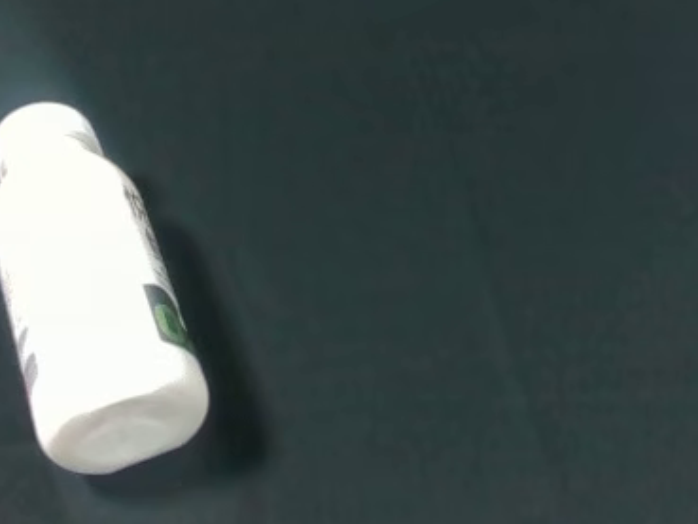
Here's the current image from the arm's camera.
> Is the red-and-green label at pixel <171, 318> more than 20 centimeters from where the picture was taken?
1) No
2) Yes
2) Yes
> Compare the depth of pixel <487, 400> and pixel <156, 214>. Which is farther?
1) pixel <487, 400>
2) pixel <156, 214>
2) pixel <156, 214>
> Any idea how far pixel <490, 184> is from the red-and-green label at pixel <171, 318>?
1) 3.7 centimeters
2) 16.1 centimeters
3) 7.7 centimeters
2) 16.1 centimeters
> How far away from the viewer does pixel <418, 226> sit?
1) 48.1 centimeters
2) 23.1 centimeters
1) 48.1 centimeters
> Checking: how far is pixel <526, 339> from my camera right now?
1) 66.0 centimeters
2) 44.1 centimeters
2) 44.1 centimeters
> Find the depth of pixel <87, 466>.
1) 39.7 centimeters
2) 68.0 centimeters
1) 39.7 centimeters
